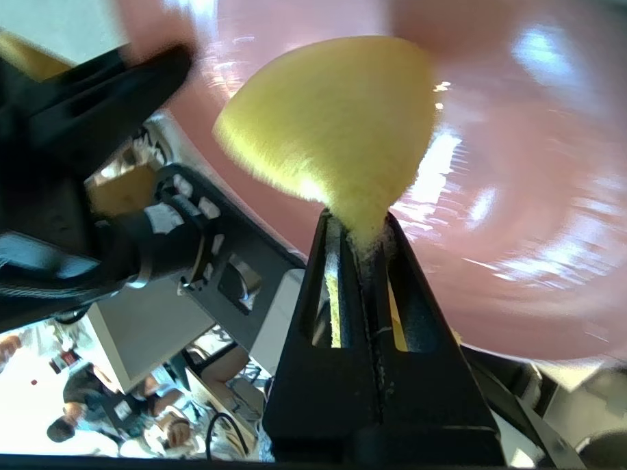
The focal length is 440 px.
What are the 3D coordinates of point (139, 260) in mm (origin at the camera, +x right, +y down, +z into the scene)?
(-183, 27, 464)

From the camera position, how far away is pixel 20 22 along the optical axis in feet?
1.90

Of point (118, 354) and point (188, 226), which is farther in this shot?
point (118, 354)

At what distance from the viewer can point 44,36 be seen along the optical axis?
1.787 ft

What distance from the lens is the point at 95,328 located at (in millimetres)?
1431

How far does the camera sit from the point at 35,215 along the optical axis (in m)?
0.19

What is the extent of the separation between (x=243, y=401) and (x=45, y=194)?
6.171ft

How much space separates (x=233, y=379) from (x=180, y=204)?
5.603 ft

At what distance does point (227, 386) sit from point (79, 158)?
1949 millimetres

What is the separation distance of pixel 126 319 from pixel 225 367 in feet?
2.12

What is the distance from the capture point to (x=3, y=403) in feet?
10.57

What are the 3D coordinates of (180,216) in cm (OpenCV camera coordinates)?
(-15.4, -2.1, 50.9)

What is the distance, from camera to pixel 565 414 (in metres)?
1.05

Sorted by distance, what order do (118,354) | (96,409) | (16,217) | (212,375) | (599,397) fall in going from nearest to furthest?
1. (16,217)
2. (599,397)
3. (118,354)
4. (212,375)
5. (96,409)

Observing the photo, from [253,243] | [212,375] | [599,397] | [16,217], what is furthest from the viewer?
[212,375]

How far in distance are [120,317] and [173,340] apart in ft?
0.90

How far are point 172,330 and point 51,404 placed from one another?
2.43m

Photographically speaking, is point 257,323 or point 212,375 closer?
point 257,323

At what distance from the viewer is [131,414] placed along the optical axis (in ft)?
11.25

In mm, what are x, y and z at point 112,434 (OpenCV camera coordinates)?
(-1665, 1656, 3636)

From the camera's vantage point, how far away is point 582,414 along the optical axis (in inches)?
41.26

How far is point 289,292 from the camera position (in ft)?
1.52

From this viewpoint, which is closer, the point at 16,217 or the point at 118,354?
the point at 16,217
